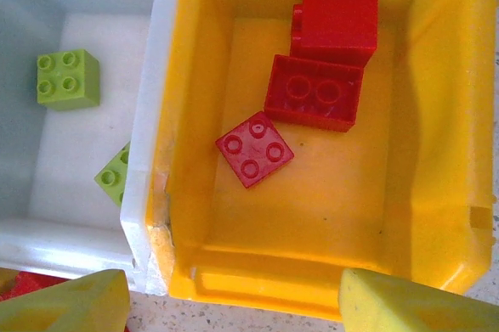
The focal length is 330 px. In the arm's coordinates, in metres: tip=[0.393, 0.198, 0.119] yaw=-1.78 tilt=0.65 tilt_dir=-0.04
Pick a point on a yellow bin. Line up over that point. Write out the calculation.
Yellow bin: at (431, 126)
Where the gripper would land: (250, 260)
Offset right in the picture ≈ 0.080 m
Offset up in the picture ≈ 0.058 m
Picture right, in the arm's axes = (cos(yaw), sin(yaw)) = (cos(-1.78), sin(-1.78)) = (-0.208, -0.978)
Picture up, in the arm's axes = (-sin(yaw), cos(yaw)) = (0.978, -0.208)
Move = offset right · picture right + offset up · picture up = 0.080 · (-0.208, -0.978) + 0.058 · (0.978, -0.208) = (0.040, -0.090) m
New position = tip + move = (0.393, 0.198) + (0.040, -0.090) = (0.433, 0.108) m
Distance to move = √(0.040² + (-0.090)²) = 0.098 m
Lined up before the move (within 0.02 m)? 0.098 ≥ 0.02, so no
